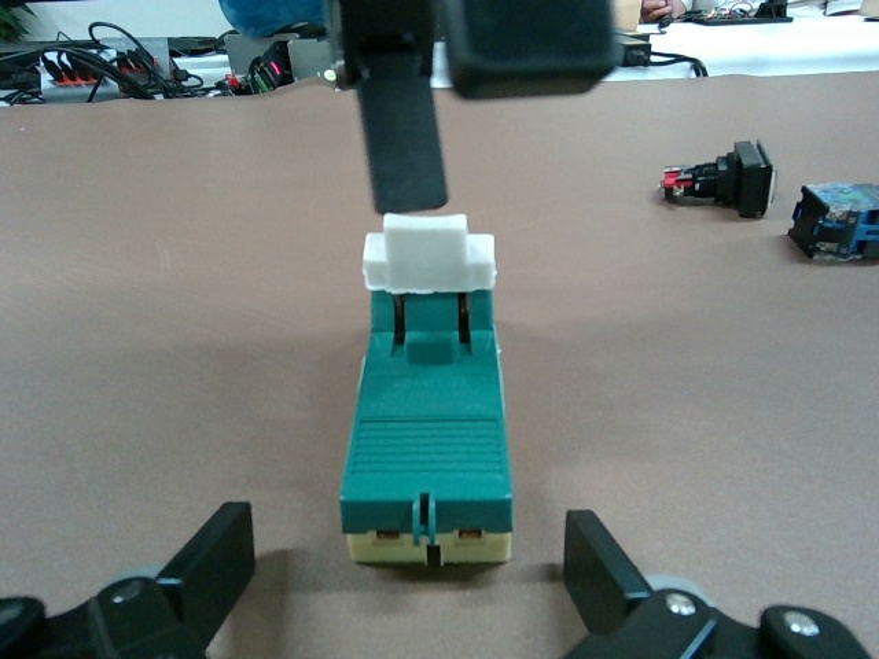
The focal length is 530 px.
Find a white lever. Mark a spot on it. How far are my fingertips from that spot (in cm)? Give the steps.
Where the fingertips would meet: at (410, 536), depth ≈ 16.4 cm
White lever: at (427, 258), depth ≈ 17.6 cm
Ahead = object depth − fingertip depth = 17.6 − 16.4 = 1.2 cm
Right of the fingertips ≈ 0.5 cm
Down from the fingertips ≈ -8.8 cm
Distance = √(ahead² + right² + down²) = √(1.2² + 0.5² + (-8.8)²) = 8.9 cm
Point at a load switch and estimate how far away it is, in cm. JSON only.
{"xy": [427, 446], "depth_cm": 14.4}
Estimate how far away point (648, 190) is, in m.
0.37
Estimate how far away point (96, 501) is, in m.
0.17
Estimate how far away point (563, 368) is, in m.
0.21
